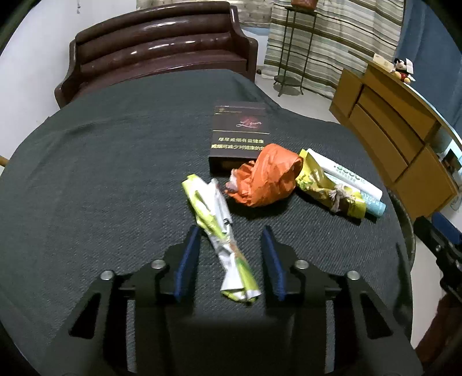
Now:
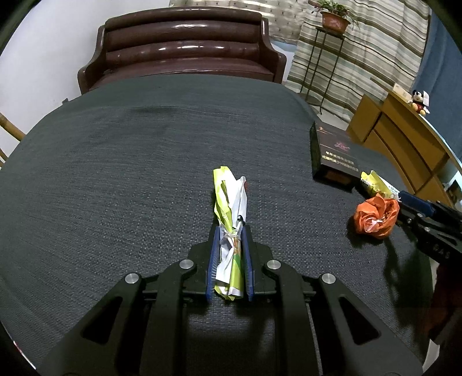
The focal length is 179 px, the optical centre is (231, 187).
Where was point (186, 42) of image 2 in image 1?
[157, 42]
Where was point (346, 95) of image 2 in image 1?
[326, 72]
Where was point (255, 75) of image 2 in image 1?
[228, 64]
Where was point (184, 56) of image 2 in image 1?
[157, 56]
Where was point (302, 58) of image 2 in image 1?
[276, 40]
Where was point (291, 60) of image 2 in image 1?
[266, 43]
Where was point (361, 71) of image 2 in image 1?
[339, 45]
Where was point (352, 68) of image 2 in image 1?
[330, 44]
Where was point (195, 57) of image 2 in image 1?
[168, 55]
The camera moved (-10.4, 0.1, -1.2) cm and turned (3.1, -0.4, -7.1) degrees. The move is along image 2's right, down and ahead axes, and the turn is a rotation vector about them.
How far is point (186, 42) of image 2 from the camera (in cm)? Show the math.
Same point in image 1: (157, 42)
Lens distortion: too large to triangulate
Depth by eye: about 131.8 cm
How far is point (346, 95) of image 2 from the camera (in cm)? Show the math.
Same point in image 1: (326, 72)
Lens distortion: too large to triangulate
Depth by eye: about 146.6 cm
